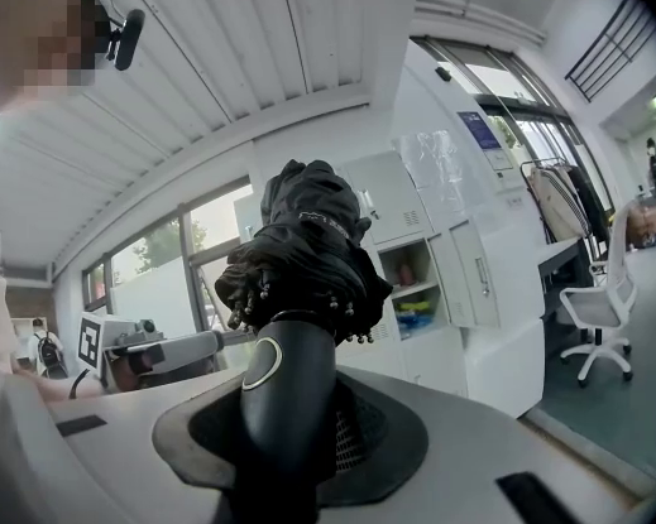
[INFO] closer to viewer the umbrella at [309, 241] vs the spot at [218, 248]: the umbrella at [309, 241]
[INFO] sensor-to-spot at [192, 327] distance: 153.4 cm
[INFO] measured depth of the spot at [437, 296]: 97.5 cm
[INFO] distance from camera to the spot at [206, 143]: 136.4 cm
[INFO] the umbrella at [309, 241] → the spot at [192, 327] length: 204.4 cm
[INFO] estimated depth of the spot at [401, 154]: 98.1 cm
